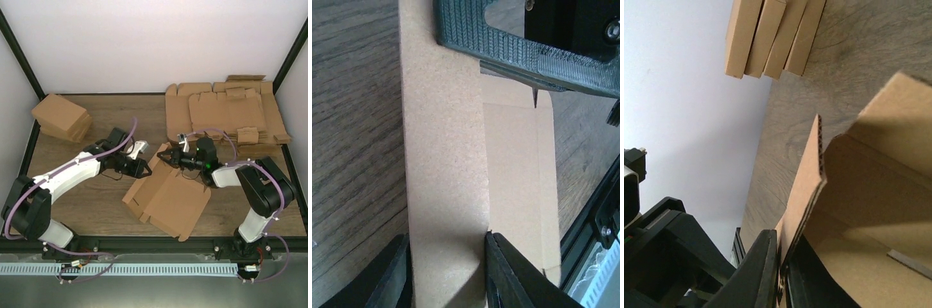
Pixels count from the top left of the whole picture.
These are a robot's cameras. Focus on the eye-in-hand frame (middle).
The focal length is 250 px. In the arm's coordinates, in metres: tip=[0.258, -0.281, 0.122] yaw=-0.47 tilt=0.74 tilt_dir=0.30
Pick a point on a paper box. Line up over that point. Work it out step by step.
Paper box: pixel (445, 160)
Where the gripper would land: (448, 247)
Gap right in the picture ≈ -0.008 m
Gap up in the picture ≈ 0.033 m
Picture right, in the arm's axes = (cos(yaw), sin(yaw)) = (cos(-0.47), sin(-0.47)) = (0.892, -0.453)
Picture up, in the arm's axes = (-sin(yaw), cos(yaw)) = (0.453, 0.892)
Move = gap right · picture right + gap up · picture up = -0.008 · (0.892, -0.453) + 0.033 · (0.453, 0.892) = (0.008, 0.033) m
Goal = tip + move = (0.258, -0.281) + (0.008, 0.033) = (0.266, -0.248) m
Distance to move = √(0.008² + 0.033²) = 0.034 m
Lined up before moving (within 0.02 m)? 0.034 ≥ 0.02, so no
